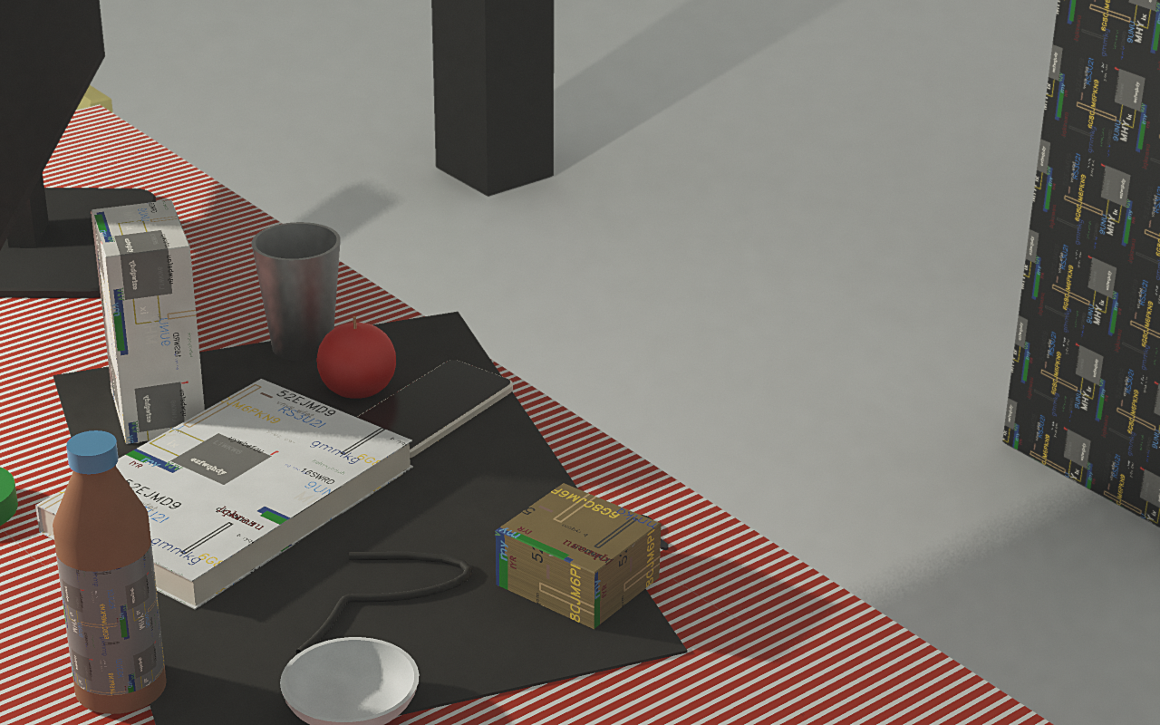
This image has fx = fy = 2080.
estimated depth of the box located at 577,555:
1.42m
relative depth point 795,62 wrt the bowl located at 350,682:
3.52m
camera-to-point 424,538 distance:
1.52m
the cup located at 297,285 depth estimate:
1.71m
